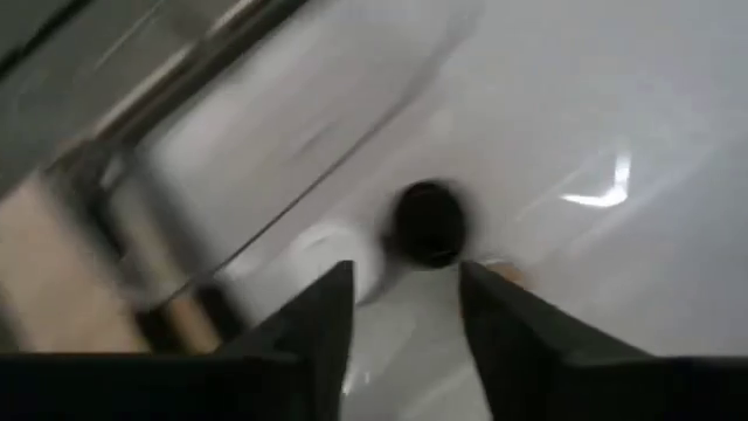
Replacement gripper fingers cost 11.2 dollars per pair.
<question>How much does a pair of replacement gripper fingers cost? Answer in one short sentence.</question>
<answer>A pair costs 11.2 dollars.</answer>
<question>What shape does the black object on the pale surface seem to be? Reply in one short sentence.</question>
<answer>The black object looks round.</answer>
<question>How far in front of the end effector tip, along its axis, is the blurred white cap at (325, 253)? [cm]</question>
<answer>About 17.6 centimetres.</answer>
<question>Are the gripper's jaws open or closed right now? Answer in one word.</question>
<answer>Open</answer>
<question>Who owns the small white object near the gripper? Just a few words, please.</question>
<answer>Can't tell from the photo.</answer>
